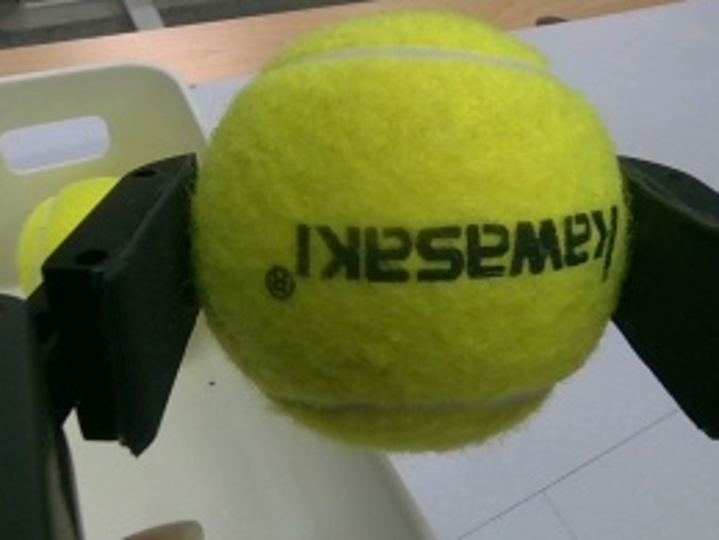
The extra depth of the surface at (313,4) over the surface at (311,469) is 155.4 centimeters.
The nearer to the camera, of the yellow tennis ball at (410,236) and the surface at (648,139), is the yellow tennis ball at (410,236).
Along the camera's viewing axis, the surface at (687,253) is 8.2 centimeters out.
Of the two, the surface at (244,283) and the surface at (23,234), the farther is the surface at (23,234).
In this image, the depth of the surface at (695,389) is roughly 8.2 centimeters.
